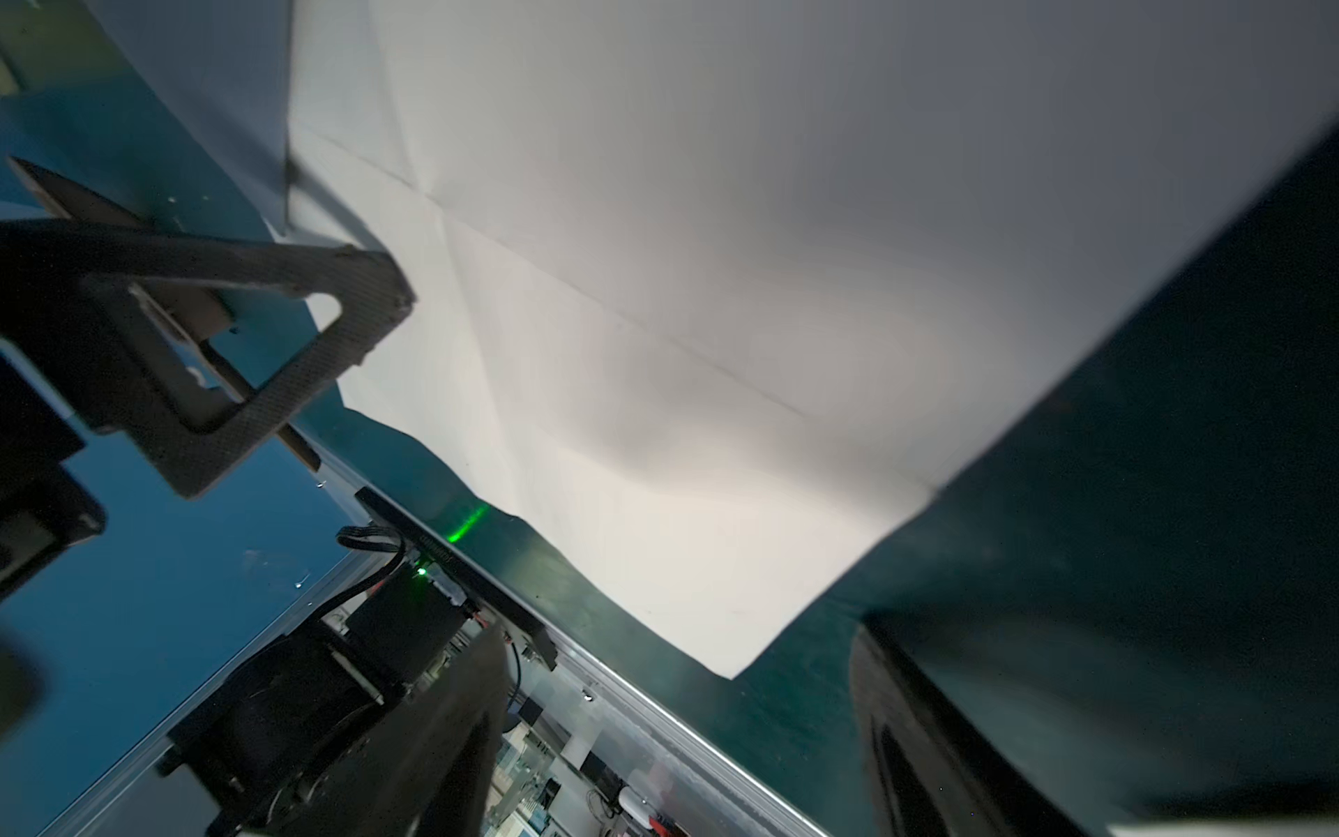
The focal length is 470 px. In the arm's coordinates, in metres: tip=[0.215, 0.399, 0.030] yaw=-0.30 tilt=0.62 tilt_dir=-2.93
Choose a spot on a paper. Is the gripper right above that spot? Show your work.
Paper: pixel (764, 239)
Where the gripper would land: (726, 562)
Error right in the image ≈ 0.000 m
Error up in the image ≈ 0.075 m
Image right, in the arm's axes = (cos(yaw), sin(yaw)) = (cos(-0.30), sin(-0.30)) = (0.955, -0.296)
Image up, in the arm's axes = (-sin(yaw), cos(yaw)) = (0.296, 0.955)
Move = error right × image right + error up × image up = 0.000 × (0.955, -0.296) + 0.075 × (0.296, 0.955) = (0.022, 0.072) m
Target = tip + move = (0.215, 0.399) + (0.022, 0.072) = (0.237, 0.471) m
Length of the move = √(0.022² + 0.072²) = 0.075 m
Lined up (within 0.02 m)? 0.075 ≥ 0.02, so no
